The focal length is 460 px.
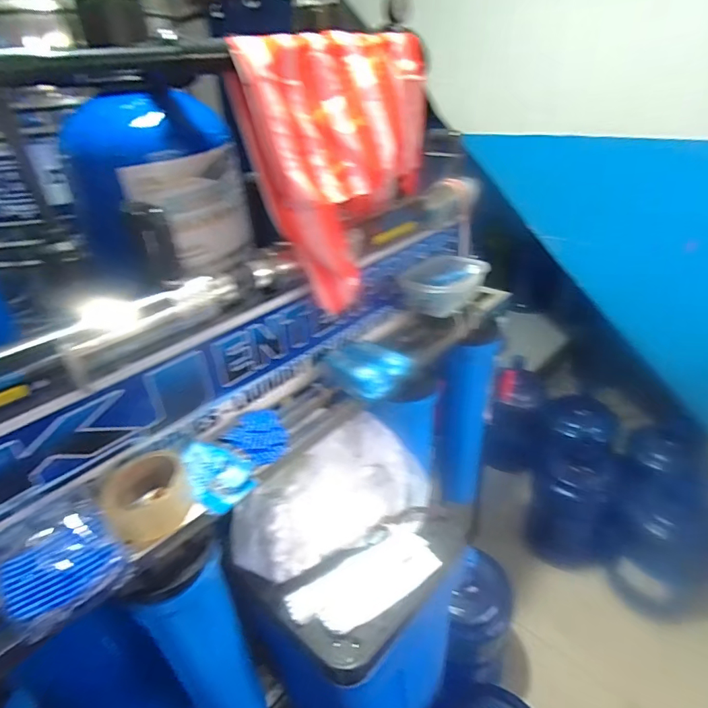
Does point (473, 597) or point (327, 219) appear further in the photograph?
point (473, 597)

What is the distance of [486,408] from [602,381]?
1.465m

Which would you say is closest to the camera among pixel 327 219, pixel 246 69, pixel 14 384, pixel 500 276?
pixel 14 384

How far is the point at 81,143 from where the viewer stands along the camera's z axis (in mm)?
587

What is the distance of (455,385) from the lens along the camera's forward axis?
1.047m

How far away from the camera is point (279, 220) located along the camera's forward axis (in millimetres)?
628

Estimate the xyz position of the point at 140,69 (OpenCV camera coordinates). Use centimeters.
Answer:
(-26.3, -35.1, 56.1)

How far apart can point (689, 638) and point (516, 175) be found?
1551 millimetres

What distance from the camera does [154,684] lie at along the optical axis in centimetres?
93.8

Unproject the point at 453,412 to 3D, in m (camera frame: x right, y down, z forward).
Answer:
(0.237, 0.139, 1.090)

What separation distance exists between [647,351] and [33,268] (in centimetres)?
200.5

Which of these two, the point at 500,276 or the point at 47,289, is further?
the point at 500,276

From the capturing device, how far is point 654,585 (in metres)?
1.396

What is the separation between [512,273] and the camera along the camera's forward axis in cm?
264.3

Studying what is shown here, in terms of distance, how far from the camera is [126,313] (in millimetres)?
516

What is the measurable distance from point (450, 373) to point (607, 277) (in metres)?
1.042

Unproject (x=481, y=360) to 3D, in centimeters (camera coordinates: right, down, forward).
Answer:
(28.4, 1.5, 102.6)

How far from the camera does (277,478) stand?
83.2cm

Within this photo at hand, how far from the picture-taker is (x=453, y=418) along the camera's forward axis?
3.604 feet

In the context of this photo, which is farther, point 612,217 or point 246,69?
point 612,217

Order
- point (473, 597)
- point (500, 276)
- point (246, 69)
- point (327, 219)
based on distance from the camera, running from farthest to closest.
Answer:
point (500, 276)
point (473, 597)
point (327, 219)
point (246, 69)

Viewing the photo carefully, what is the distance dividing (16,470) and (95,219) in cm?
35.2

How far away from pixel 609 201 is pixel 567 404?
28.65 inches
